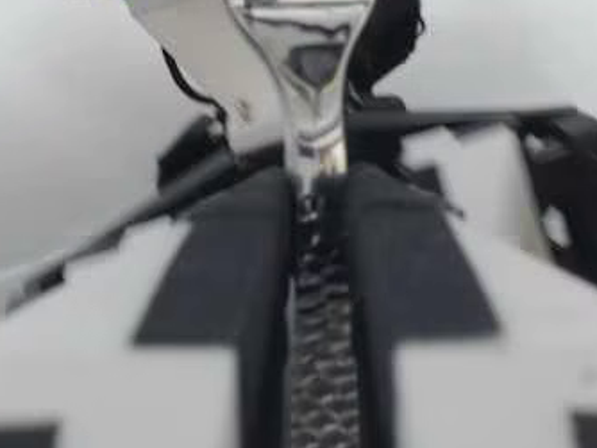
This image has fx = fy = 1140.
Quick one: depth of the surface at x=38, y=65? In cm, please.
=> I'd estimate 75.5 centimeters.
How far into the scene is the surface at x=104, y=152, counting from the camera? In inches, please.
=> It's 30.9 inches away.
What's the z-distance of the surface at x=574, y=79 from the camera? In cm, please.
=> Estimated at 75.8 centimeters.
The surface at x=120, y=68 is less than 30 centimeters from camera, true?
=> no
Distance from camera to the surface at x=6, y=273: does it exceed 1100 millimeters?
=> no
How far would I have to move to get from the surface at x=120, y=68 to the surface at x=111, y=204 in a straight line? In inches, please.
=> About 3.9 inches apart.
